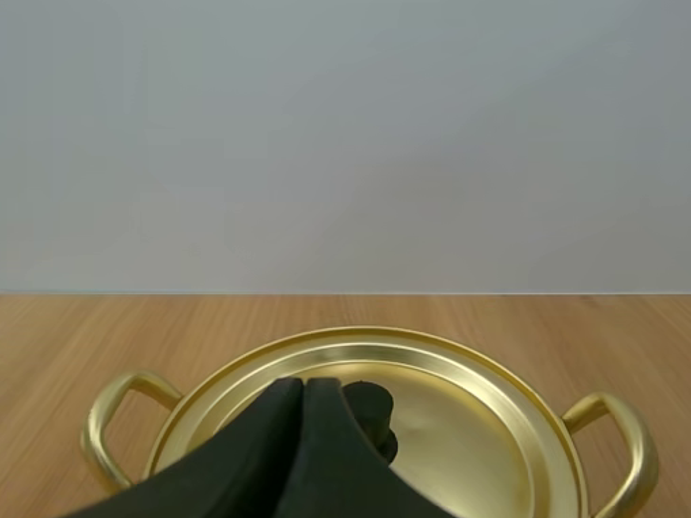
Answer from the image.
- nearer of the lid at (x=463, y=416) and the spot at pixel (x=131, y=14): The lid at (x=463, y=416).
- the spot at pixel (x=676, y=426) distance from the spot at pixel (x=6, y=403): 41 cm.
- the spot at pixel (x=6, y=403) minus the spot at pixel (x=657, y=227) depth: -8 cm.
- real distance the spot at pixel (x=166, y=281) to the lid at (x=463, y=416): 30 cm.
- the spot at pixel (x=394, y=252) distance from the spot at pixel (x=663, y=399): 21 cm.
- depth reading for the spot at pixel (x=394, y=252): 43 cm.
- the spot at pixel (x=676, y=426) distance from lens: 31 cm.
